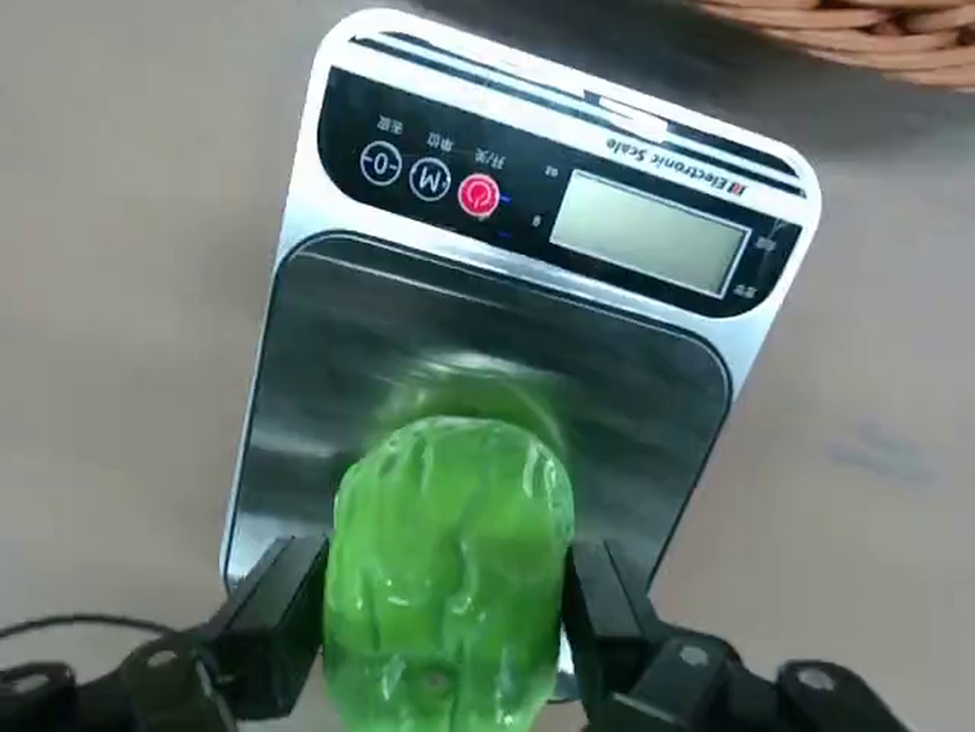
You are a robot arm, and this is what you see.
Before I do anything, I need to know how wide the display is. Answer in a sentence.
The display measures 2.1 centimeters across.
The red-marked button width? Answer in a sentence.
The breadth of the red-marked button is about 1.2 centimeters.
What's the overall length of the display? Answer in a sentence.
The actual length of the display is close to 5.3 centimeters.
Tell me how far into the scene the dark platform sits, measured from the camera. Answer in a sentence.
The z-distance from the camera to the dark platform is 18.2 centimeters.
